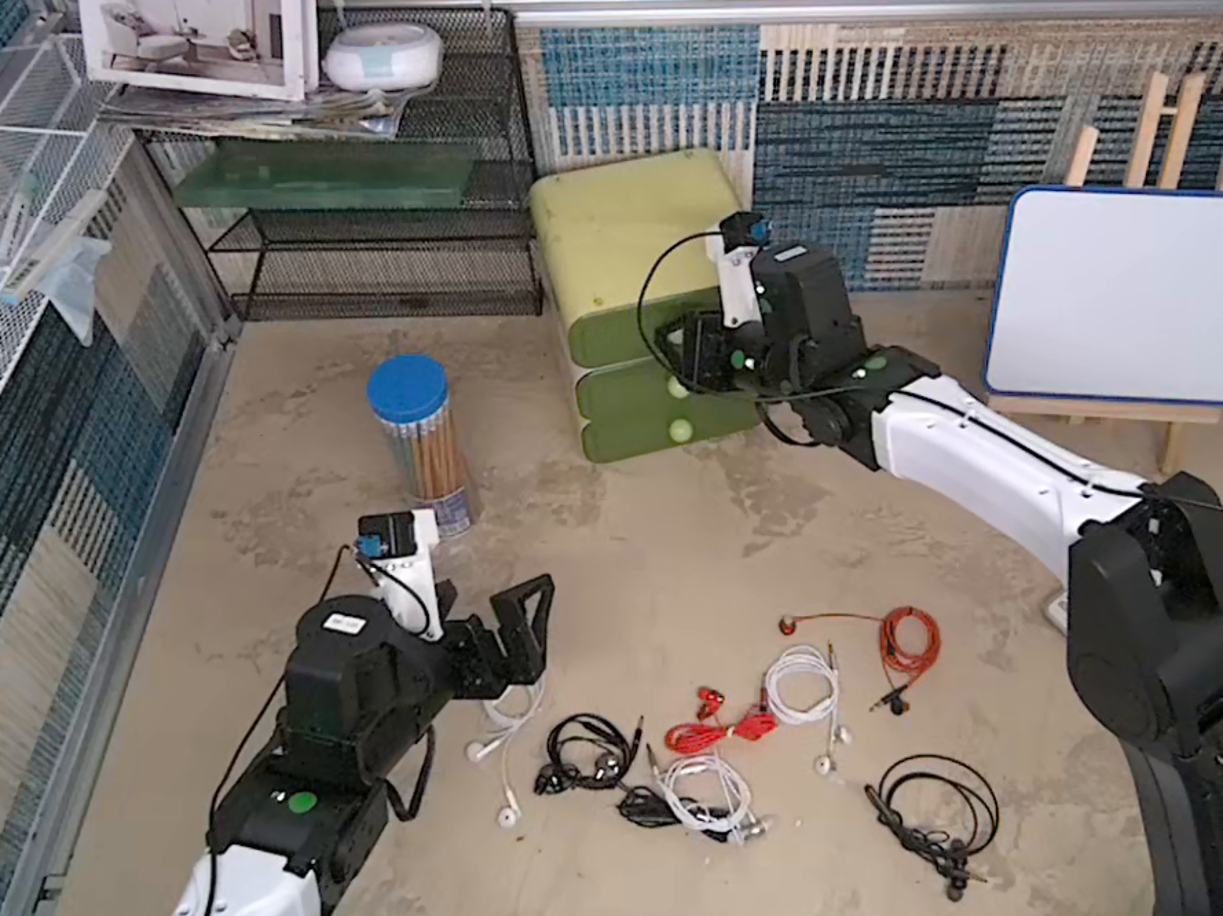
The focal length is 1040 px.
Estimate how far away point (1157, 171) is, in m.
0.929
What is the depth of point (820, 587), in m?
1.000
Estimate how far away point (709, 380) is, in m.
0.853
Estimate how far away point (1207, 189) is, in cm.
94.3
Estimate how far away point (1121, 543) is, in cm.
54.9
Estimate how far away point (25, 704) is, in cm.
89.7
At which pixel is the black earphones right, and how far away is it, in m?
(944, 808), 0.865 m
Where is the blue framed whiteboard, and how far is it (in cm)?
(1218, 299), 97.6 cm
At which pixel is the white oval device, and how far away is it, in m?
(379, 58), 0.879 m
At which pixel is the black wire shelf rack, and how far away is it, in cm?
(428, 222), 118.0 cm
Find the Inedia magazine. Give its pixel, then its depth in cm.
(182, 0), 82.3 cm
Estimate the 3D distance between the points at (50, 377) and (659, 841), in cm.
68.0
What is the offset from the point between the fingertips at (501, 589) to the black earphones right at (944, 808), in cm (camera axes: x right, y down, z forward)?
36.0, 18.9, 4.1
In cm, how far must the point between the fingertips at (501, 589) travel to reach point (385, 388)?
20.8
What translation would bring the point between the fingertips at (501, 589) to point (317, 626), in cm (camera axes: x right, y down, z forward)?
-7.6, -1.4, -19.9
